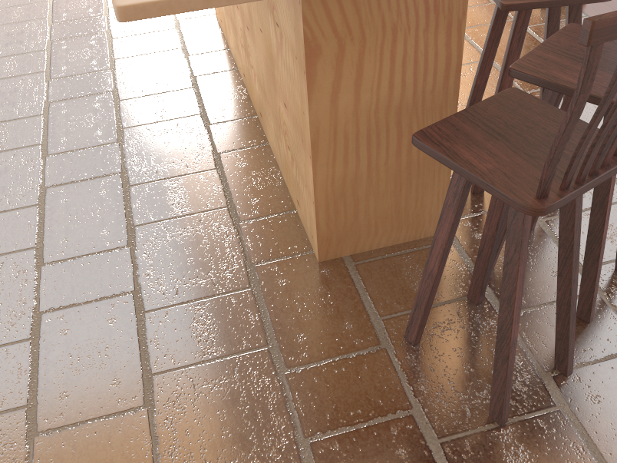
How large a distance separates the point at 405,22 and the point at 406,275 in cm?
95

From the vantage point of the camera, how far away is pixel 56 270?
8.98 ft

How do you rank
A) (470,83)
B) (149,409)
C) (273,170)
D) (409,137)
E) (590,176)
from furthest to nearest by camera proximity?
(470,83) > (273,170) > (409,137) > (149,409) > (590,176)

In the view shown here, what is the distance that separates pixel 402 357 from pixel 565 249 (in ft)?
2.22

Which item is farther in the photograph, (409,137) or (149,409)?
(409,137)

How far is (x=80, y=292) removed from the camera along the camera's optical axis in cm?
263

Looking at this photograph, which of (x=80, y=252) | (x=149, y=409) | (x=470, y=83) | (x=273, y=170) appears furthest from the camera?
(x=470, y=83)

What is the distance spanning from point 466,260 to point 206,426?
1.17 m

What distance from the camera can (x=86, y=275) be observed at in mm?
2706

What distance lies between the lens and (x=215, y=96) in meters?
3.72

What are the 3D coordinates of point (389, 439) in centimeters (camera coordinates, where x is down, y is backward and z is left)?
(64, -208, -25)

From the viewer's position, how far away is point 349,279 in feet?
8.54

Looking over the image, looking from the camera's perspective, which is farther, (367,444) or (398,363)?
(398,363)

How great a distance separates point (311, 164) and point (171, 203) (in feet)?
2.92

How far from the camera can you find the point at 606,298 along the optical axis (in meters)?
2.45

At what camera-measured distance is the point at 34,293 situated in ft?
8.67

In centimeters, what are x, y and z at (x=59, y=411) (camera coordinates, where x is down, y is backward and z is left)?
(59, -222, 81)

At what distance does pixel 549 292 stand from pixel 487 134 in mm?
958

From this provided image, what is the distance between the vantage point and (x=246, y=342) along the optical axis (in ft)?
7.87

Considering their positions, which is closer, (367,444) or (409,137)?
(367,444)

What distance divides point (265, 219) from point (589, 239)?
130 cm

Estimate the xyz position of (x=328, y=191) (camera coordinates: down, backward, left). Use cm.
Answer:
(-14, -247, -7)

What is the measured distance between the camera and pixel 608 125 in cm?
147
